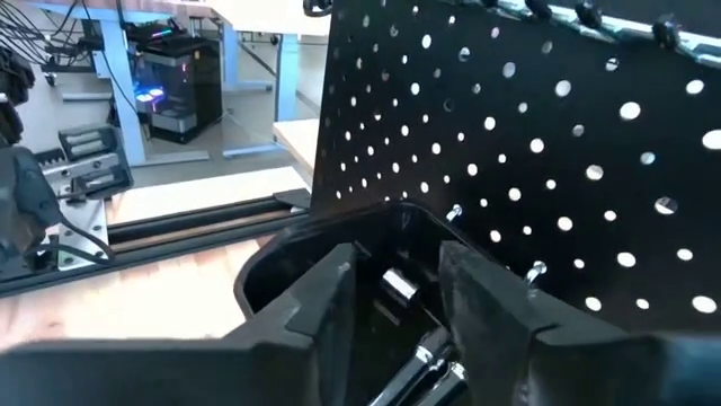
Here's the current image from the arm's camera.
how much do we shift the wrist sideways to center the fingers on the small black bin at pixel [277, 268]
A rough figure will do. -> left 2 inches
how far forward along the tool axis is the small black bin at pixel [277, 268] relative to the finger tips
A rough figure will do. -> 2 inches
